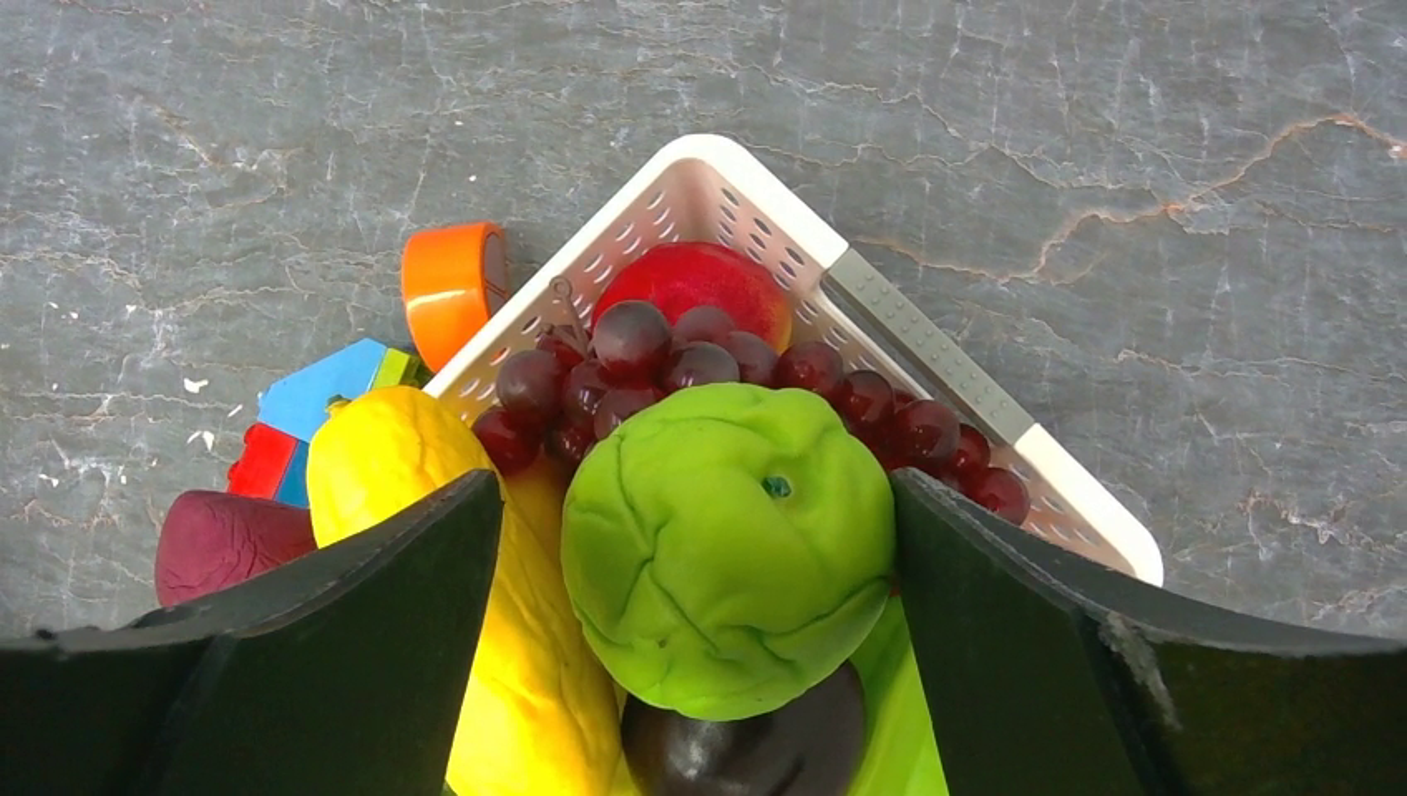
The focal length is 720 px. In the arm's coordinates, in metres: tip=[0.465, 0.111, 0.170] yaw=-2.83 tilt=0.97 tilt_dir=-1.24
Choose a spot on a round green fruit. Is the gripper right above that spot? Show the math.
Round green fruit: at (730, 498)
Going straight down, the gripper lands at: (692, 481)
Gap right in the picture ≈ 0.007 m
Gap up in the picture ≈ -0.002 m
Picture right, in the arm's axes = (cos(yaw), sin(yaw)) = (cos(-2.83), sin(-2.83)) = (-0.952, -0.307)
Picture up, in the arm's axes = (-sin(yaw), cos(yaw)) = (0.307, -0.952)
Move = gap right × picture right + gap up × picture up = 0.007 × (-0.952, -0.307) + (-0.002) × (0.307, -0.952) = (-0.007, 0.000) m
Target = tip + move = (0.465, 0.111) + (-0.007, 0.000) = (0.458, 0.111) m
Length of the move = √((-0.007)² + 0.000²) = 0.007 m
Lined up (within 0.02 m)? 0.007 < 0.02, so yes
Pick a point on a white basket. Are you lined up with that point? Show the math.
White basket: at (705, 194)
Going straight down, the gripper lands at: (692, 481)
Gap right in the picture ≈ 0.002 m
Gap up in the picture ≈ 0.096 m
Picture right, in the arm's axes = (cos(yaw), sin(yaw)) = (cos(-2.83), sin(-2.83)) = (-0.952, -0.307)
Picture up, in the arm's axes = (-sin(yaw), cos(yaw)) = (0.307, -0.952)
Move = gap right × picture right + gap up × picture up = 0.002 × (-0.952, -0.307) + 0.096 × (0.307, -0.952) = (0.028, -0.092) m
Target = tip + move = (0.465, 0.111) + (0.028, -0.092) = (0.493, 0.019) m
Length of the move = √(0.028² + (-0.092)²) = 0.096 m
Lined up (within 0.02 m)? 0.096 ≥ 0.02, so no
